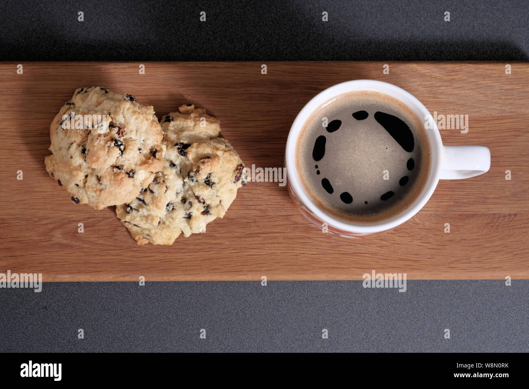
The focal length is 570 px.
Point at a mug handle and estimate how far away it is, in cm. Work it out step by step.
Location: (464, 162)
Opposite edges: (440, 166), (490, 156)
Size in pixels = √((490 − 440)² + (166 − 156)²) = 51 px
Actual size ≈ 2.7 cm
Distance from the camera = focal length × actual size / size in pixels = 570 × 2.7 / 51 = 30.2 cm
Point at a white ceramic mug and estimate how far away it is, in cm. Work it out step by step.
Location: (438, 162)
Opposite edges: (287, 169), (489, 153)
Size in pixels = √((489 − 287)² + (169 − 153)²) = 203 px
Actual size ≈ 11.0 cm
Distance from the camera = focal length × actual size / size in pixels = 570 × 11.0 / 203 = 30.9 cm
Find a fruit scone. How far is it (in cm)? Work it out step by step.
Location: (185, 180)
Opposite edges: (143, 244), (219, 122)
Size in pixels = √((219 − 143)² + (244 − 122)²) = 144 px
Actual size ≈ 8.8 cm
Distance from the camera = focal length × actual size / size in pixels = 570 × 8.8 / 144 = 34.8 cm
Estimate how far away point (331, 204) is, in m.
0.33
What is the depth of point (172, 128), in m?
0.35
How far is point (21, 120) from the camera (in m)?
0.37
